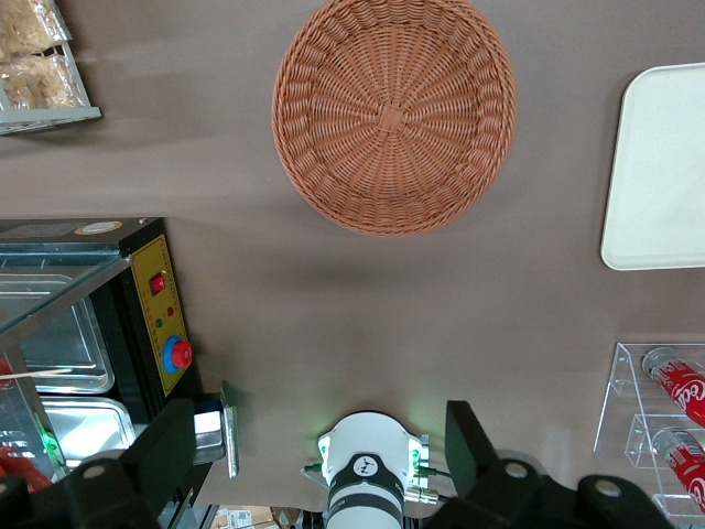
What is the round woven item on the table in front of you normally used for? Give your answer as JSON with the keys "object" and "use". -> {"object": "wicker basket", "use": "holding or serving items such as bread or fruit"}
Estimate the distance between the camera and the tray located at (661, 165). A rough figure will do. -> 56 cm
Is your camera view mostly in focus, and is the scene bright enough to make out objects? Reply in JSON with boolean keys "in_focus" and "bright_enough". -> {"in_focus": true, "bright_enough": true}
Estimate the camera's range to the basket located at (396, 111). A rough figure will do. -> 55 cm
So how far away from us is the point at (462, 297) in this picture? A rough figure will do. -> 66 cm
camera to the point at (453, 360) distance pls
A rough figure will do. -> 70 cm
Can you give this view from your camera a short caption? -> Robot workspace with food-service items
